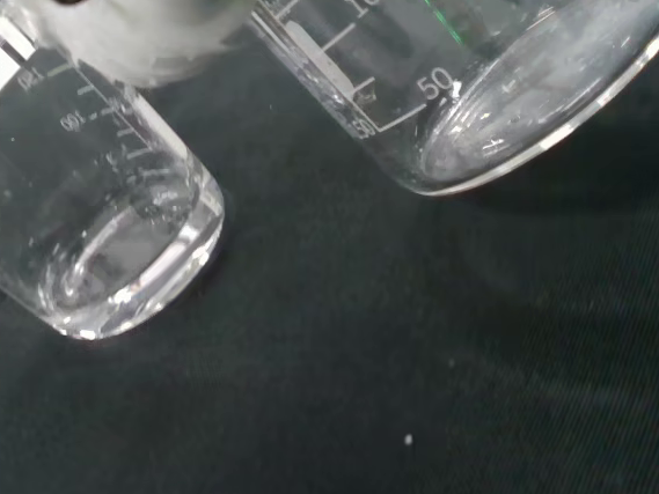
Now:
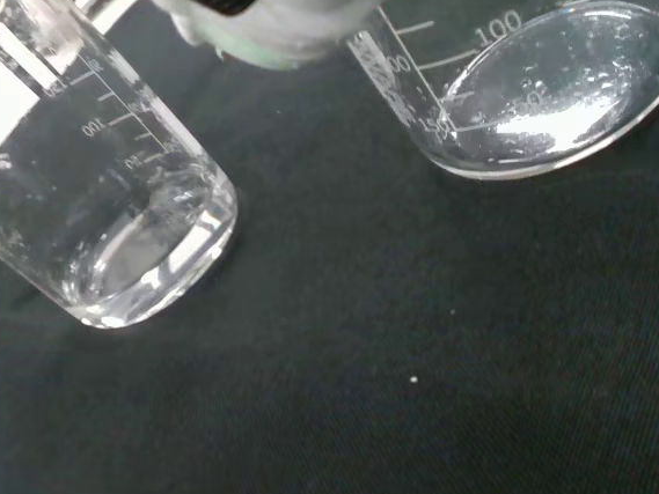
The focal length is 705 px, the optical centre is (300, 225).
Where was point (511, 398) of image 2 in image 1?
[514, 474]
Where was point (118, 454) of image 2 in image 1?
[92, 487]
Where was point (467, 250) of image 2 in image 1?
[469, 290]
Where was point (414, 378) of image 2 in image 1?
[409, 438]
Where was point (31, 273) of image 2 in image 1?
[2, 284]
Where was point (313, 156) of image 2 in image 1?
[305, 161]
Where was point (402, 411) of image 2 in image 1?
[395, 475]
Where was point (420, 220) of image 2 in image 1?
[419, 248]
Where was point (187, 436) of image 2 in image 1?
[164, 476]
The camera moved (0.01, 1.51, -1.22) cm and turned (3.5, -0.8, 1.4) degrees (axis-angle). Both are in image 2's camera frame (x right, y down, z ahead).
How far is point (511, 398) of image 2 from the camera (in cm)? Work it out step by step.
Same point in image 1: (514, 474)
Lens distortion: small
Corrected for the turn = (514, 474) rotated by (-3.5, 0.8, -1.4) degrees = (537, 519)
Disparity in y = 519 - 398 = 121 px
Pixels from centre = 519 - 225 = 294 px
Depth = (focal length × move down - pixels from centre × move ahead) / disparity = (705 × 1.51 - 294 × (-1.22)) / 121 = (1064.55 - (-358.68)) / 121 = 1423.23 / 121 = 11.8 cm
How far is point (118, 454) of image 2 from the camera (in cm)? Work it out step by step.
Same point in image 1: (92, 487)
Lens distortion: small
Corrected for the turn = (92, 487) rotated by (-3.5, 0.8, -1.4) degrees = (105, 541)
Disparity in y = 541 - 454 = 87 px
Pixels from centre = 541 - 225 = 316 px
Depth = (focal length × move down - pixels from centre × move ahead) / disparity = (705 × 1.51 - 316 × (-1.22)) / 87 = (1064.55 - (-385.52)) / 87 = 1450.07 / 87 = 16.7 cm
